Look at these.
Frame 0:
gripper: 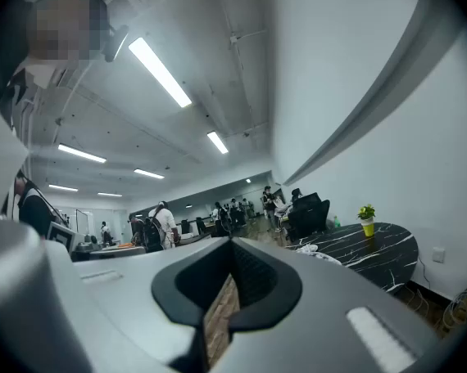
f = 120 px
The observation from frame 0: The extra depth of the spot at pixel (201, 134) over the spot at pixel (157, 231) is 1.70 m.
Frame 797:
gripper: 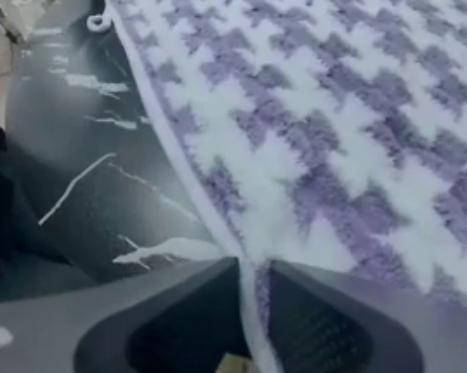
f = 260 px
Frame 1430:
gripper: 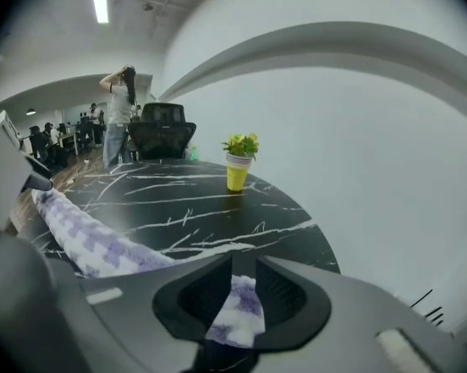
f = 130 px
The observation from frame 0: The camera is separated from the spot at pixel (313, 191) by 2.14 m.
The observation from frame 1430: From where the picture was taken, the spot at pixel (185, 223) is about 0.24 m away.
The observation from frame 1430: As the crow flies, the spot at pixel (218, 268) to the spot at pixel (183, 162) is 0.57 m.
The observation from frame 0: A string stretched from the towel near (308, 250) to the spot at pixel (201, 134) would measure 3.55 m.
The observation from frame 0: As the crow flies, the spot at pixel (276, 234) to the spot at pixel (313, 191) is 2.10 m.
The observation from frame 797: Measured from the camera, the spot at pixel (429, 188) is 0.11 m away.
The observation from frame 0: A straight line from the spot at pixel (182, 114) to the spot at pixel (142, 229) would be 2.45 m long.
